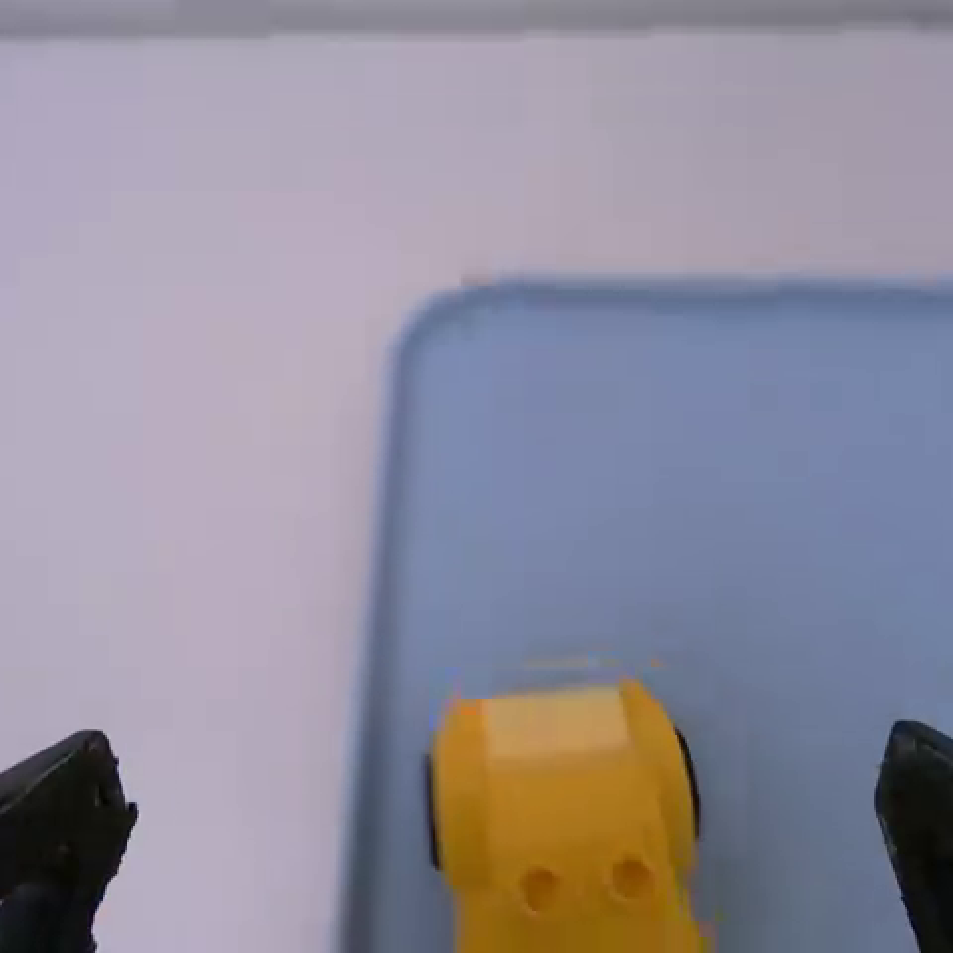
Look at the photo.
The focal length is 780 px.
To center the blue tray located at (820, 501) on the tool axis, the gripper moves 103 millimeters to the right and 40 millimeters down.
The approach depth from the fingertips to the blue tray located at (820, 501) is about 151 millimeters.
